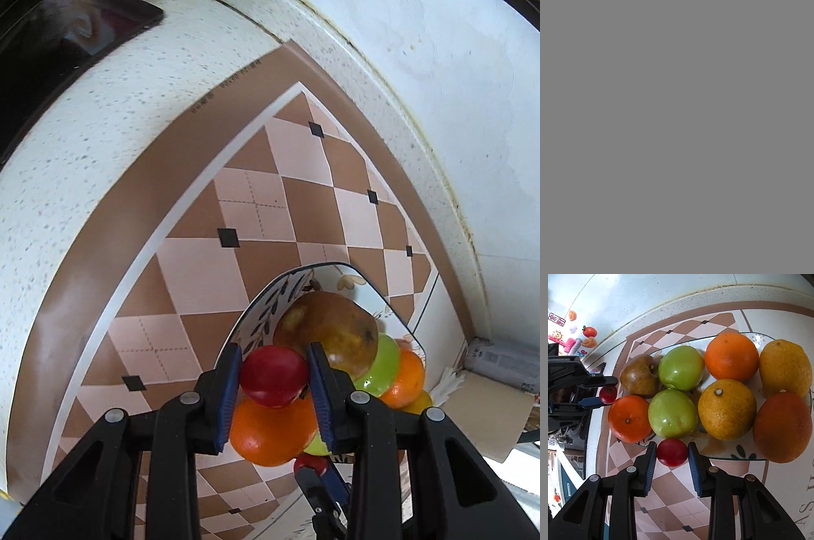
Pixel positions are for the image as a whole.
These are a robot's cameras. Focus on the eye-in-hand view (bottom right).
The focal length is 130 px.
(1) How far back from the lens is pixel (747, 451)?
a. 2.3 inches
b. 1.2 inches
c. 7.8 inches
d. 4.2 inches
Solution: d
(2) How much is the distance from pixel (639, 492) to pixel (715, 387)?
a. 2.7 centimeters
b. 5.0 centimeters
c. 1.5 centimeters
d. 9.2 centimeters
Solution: d
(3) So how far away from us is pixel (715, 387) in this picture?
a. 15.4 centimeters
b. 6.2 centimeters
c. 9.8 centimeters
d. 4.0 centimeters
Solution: c
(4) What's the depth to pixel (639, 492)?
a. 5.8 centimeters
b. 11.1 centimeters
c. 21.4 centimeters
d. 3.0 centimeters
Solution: a
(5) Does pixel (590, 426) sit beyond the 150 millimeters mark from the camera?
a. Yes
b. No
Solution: a
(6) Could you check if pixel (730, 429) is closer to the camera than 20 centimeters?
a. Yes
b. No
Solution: a
